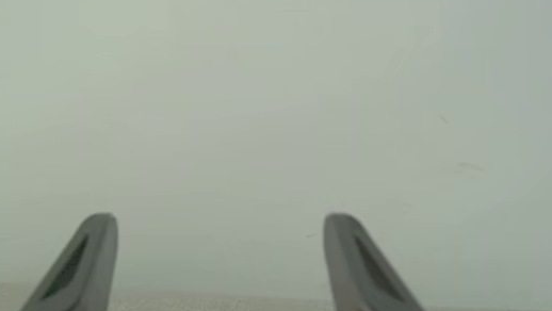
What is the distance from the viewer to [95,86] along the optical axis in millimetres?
577

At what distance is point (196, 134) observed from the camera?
0.586 metres

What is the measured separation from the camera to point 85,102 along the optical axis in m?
0.583

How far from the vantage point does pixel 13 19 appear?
1.846 ft

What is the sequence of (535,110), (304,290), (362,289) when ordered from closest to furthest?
(362,289)
(535,110)
(304,290)

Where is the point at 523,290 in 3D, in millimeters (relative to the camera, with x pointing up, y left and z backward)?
(-156, -283, -617)

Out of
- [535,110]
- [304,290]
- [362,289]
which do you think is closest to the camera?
[362,289]

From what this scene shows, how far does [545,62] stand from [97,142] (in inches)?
18.97

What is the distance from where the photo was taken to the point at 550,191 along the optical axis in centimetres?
58.6

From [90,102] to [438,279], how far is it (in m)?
0.454

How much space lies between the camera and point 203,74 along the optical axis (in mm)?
569

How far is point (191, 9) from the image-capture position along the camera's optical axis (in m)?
0.552

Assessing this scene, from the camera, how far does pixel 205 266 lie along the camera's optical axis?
629 mm

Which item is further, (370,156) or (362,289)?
(370,156)

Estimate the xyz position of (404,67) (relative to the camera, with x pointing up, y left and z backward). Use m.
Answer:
(0.089, -0.129, -0.559)

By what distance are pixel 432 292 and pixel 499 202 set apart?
0.127m

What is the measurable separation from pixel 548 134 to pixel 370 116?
181mm

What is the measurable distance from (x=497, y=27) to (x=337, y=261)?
51.3cm

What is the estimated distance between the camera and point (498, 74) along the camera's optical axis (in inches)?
21.92

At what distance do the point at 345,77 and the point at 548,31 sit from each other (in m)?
0.196

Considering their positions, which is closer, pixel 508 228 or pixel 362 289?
pixel 362 289

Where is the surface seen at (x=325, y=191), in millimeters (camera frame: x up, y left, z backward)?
(-41, -54, -597)
